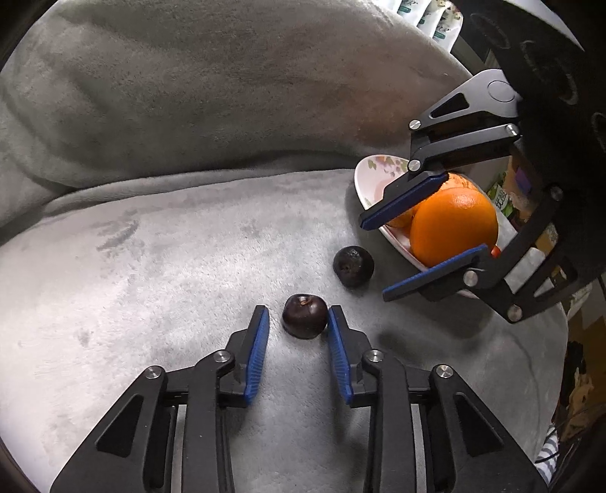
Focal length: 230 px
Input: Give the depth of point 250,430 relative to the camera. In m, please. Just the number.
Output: 0.086
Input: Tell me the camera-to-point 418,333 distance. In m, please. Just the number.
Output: 0.139
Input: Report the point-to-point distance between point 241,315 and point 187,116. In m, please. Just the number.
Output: 0.140
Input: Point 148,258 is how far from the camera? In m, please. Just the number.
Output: 0.126
